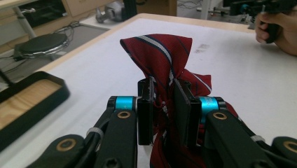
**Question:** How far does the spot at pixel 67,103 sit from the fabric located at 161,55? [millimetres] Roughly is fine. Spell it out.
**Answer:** Two hundred thirty-seven millimetres.

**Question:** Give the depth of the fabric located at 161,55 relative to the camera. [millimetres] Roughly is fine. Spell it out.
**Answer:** One hundred eight millimetres.

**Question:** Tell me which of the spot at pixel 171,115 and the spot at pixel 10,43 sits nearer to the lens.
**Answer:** The spot at pixel 171,115.

